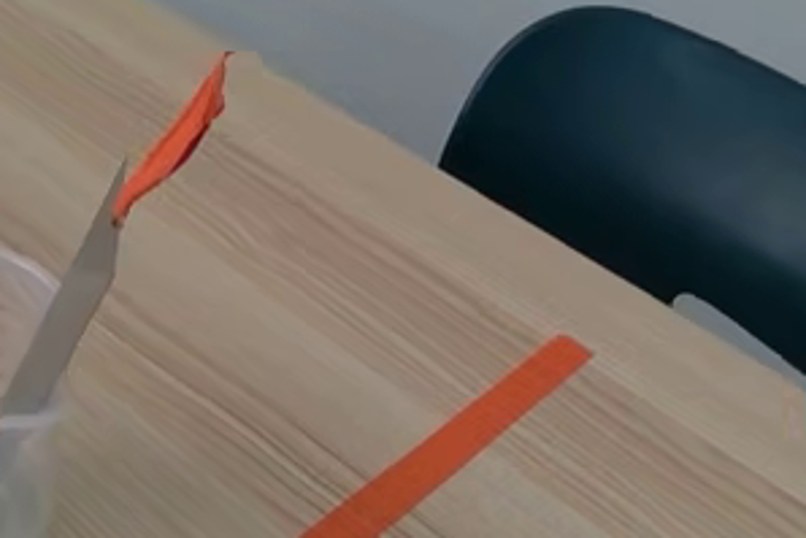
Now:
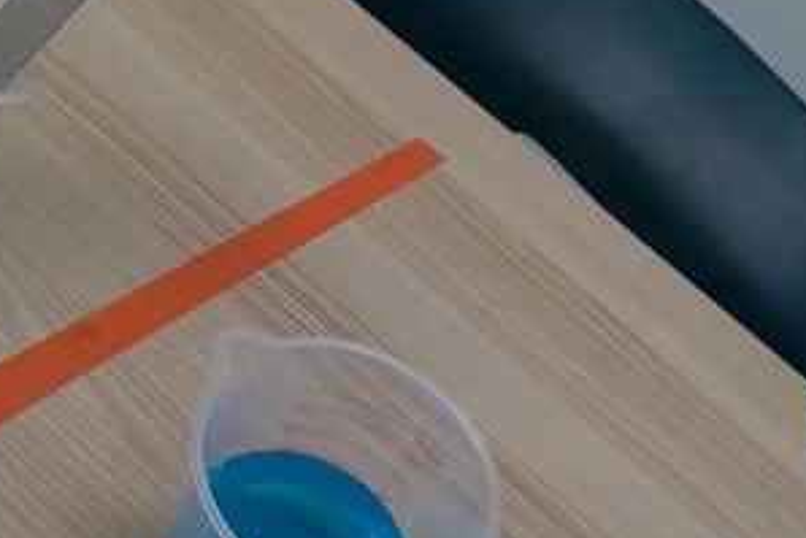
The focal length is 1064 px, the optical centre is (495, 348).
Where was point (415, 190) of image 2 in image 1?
[560, 399]
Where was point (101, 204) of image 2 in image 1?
[202, 483]
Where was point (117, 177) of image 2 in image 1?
[220, 447]
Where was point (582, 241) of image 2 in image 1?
[769, 424]
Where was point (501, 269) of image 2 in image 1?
[673, 477]
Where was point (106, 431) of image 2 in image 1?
out of view
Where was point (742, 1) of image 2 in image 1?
out of view
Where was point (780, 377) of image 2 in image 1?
out of view
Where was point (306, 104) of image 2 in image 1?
[431, 319]
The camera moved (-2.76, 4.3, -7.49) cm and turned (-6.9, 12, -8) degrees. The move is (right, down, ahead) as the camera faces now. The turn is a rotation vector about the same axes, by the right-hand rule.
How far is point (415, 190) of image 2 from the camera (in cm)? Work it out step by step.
Same point in image 1: (560, 399)
Lens distortion: small
With the camera's turn undone = (560, 399) rotated by (6.9, -12, 8) degrees = (338, 263)
Shift in x = 338 - 415 = -77 px
Pixels from centre = 338 - 495 = -157 px
Depth = (focal length * move right - pixels from centre * move ahead) / shift = (1064 * (-2.76) - (-157) * (-7.49)) / (-77) = (-2936.64 - 1175.93) / (-77) = -4112.57 / (-77) = 53.4 cm
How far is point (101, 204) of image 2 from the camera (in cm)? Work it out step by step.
Same point in image 1: (202, 483)
Lens distortion: small
With the camera's turn undone = (202, 483) rotated by (6.9, -12, 8) degrees = (-62, 298)
Shift in x = -62 - 101 = -163 px
Pixels from centre = -62 - 495 = -557 px
Depth = (focal length * move right - pixels from centre * move ahead) / shift = (1064 * (-2.76) - (-557) * (-7.49)) / (-163) = (-2936.64 - 4171.93) / (-163) = -7108.57 / (-163) = 43.6 cm
